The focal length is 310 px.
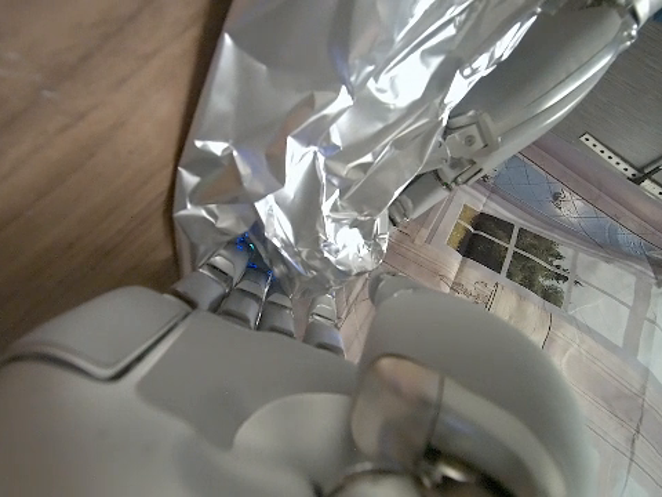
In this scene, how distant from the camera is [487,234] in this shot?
79.1 cm

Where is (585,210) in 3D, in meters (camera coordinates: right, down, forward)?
(0.676, -0.092, 0.903)

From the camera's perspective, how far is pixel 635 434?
60.4cm

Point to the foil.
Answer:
(295, 164)

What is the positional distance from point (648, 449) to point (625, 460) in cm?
5.8

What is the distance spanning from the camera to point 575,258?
0.800 meters

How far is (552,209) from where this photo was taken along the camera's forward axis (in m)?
0.884

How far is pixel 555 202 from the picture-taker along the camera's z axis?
898 millimetres

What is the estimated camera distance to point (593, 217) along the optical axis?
2.937 ft

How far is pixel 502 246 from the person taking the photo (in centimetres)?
77.9

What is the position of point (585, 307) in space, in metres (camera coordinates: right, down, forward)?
(0.551, 0.121, 0.729)

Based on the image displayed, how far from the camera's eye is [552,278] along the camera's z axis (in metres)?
0.756

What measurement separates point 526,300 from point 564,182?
0.421 meters
